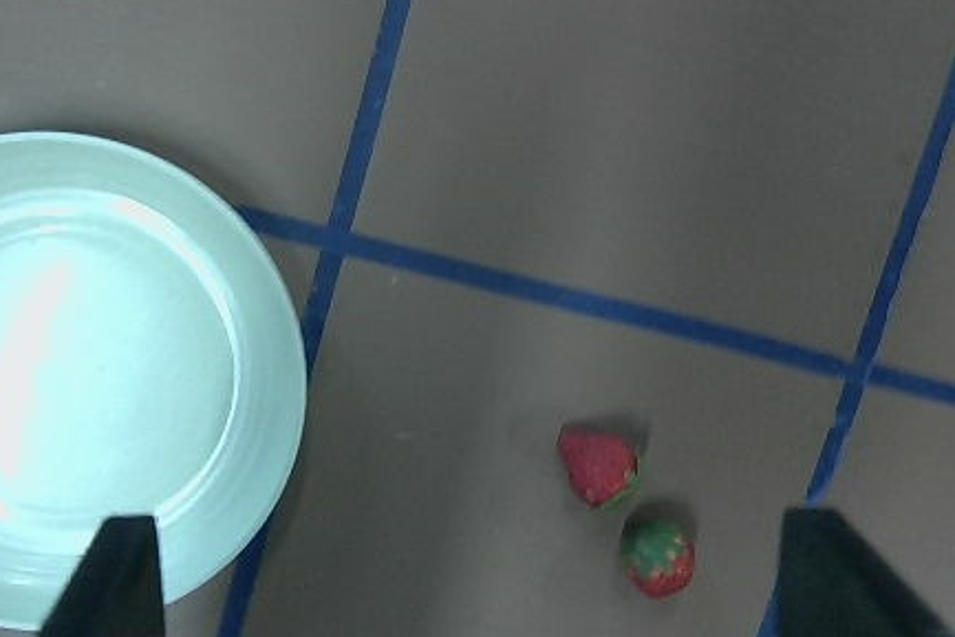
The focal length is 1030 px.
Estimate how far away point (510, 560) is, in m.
0.458
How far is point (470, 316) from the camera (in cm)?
43.8
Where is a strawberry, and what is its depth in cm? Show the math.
Pixel: (603, 461)
Edges: (597, 430), (597, 505)
Size in pixels = 505 - 430 = 75 px
Real size ≈ 3.1 cm
Distance from the camera = focal length · real size / size in pixels = 1030 · 3.1 / 75 = 42.6 cm
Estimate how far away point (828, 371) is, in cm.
45.6
